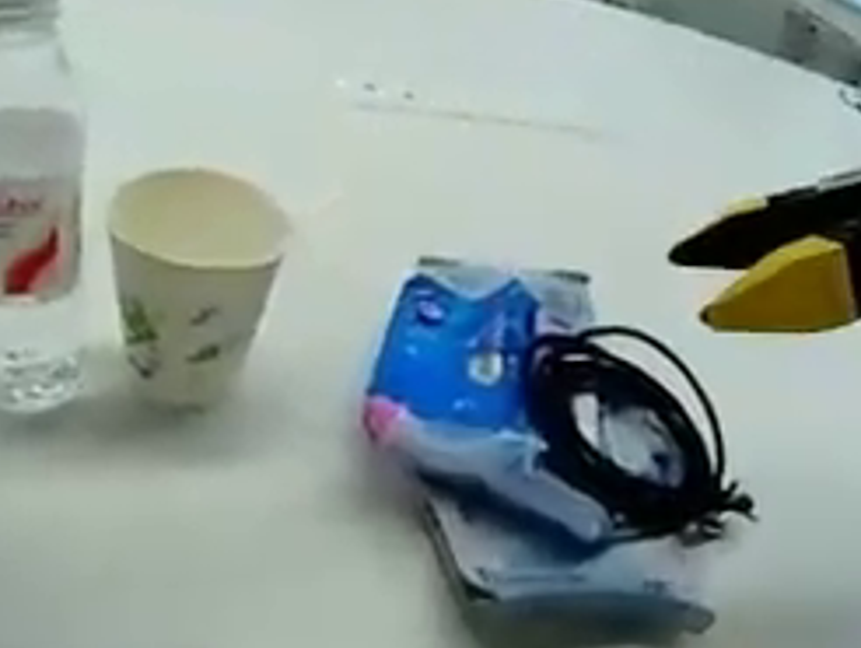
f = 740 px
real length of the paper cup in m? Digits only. 0.094
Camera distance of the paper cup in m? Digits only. 0.272
